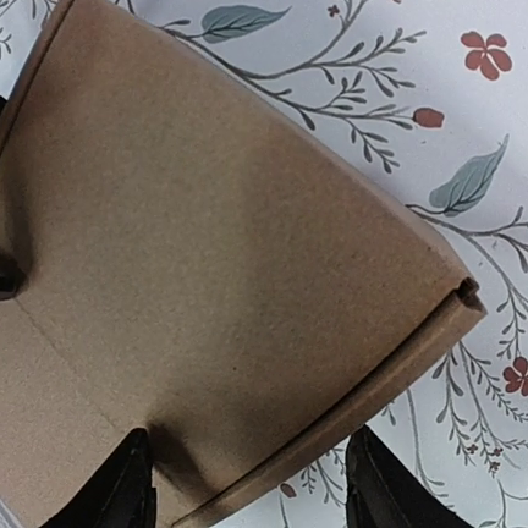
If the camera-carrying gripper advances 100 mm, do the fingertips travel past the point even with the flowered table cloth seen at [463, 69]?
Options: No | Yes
Yes
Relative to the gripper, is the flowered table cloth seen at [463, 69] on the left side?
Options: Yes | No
No
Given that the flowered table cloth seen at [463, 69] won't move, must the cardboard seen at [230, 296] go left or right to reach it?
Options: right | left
right
